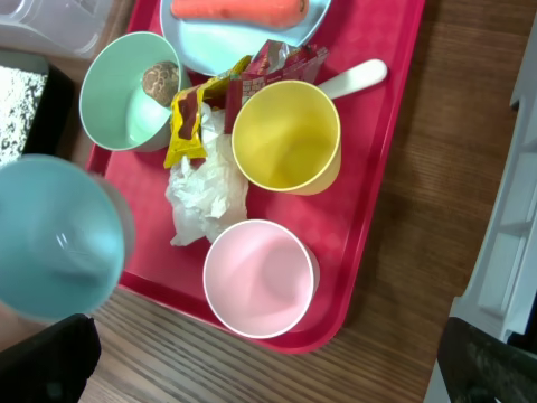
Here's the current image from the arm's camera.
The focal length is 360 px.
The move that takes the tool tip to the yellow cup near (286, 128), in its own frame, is 0.6 inches to the right, 0.1 inches up and 8.6 inches forward.
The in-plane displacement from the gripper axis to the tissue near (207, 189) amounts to 1.9 inches to the left and 1.7 inches down.
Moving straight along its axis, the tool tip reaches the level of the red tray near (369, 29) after 11.2 inches.
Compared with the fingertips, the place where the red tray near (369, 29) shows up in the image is higher.
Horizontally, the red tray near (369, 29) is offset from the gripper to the right.
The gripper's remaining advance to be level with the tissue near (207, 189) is 7.8 inches.
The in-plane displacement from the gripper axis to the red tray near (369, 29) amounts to 3.6 inches to the right and 3.0 inches up.
